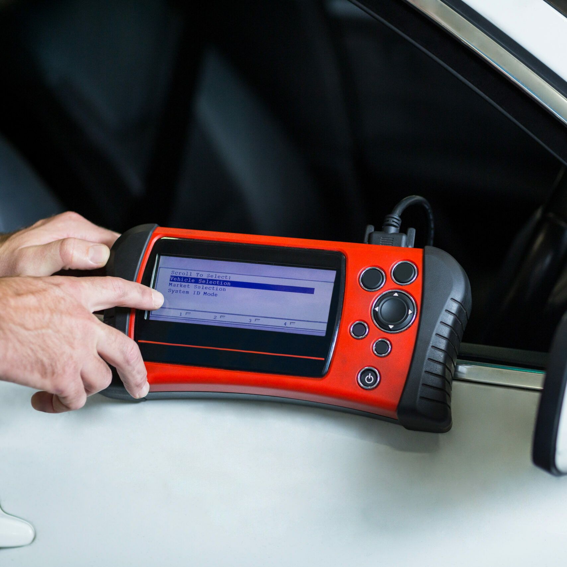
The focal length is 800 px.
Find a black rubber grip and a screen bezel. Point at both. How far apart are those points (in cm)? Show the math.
Black rubber grip: at (436, 343), depth ≈ 59.0 cm
Screen bezel: at (239, 338), depth ≈ 62.3 cm
Difference in the image plane ≈ 14.7 cm
Depth difference = 62.3 − 59.0 = 3.3 cm
Distance = √(difference in the image plane² + depth difference²) = √(14.7² + 3.3²) = 15.1 cm
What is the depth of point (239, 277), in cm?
63.3
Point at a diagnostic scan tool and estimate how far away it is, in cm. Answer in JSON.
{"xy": [298, 319], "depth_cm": 62.1}
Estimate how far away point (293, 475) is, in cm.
60.0
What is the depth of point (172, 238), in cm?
65.8
